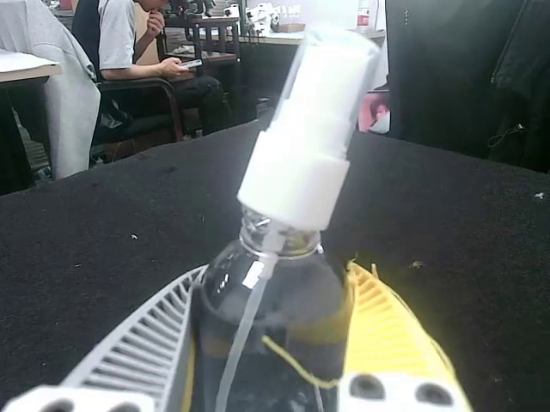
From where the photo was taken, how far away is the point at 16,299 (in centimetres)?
23.0

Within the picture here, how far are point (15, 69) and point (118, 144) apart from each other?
450 mm

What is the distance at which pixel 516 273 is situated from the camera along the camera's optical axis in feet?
0.827

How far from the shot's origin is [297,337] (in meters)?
0.091

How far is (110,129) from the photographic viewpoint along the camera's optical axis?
126.9 centimetres

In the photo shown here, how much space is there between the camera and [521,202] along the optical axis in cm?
33.1

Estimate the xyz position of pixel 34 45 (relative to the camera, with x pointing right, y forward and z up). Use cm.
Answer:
(-59.9, 101.7, 40.5)

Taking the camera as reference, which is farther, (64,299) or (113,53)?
(113,53)

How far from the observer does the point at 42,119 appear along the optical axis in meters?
1.093

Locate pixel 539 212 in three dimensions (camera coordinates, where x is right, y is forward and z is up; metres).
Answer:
(0.223, 0.318, -0.009)

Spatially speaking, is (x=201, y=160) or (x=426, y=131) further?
(x=426, y=131)

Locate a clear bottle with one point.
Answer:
(267, 318)

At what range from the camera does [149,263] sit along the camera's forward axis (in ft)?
0.851

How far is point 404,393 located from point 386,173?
0.329m

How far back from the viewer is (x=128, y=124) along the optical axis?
130.4 centimetres

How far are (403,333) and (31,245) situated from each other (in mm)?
272

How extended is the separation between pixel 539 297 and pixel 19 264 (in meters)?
0.327

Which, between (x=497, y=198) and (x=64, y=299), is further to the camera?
(x=497, y=198)
